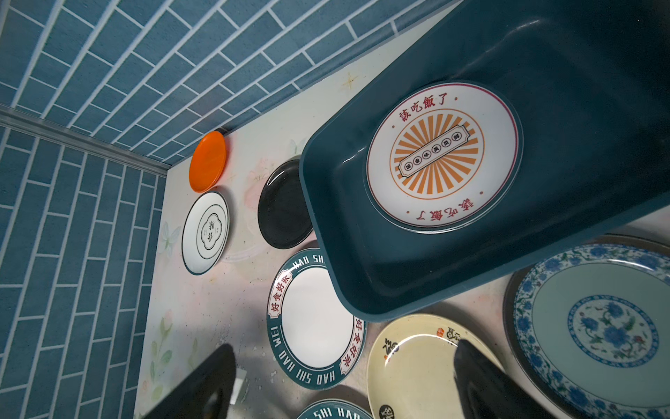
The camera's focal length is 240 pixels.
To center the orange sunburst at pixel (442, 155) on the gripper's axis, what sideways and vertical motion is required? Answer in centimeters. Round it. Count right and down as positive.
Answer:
+13, -2
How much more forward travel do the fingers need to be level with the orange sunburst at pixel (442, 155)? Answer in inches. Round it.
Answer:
9
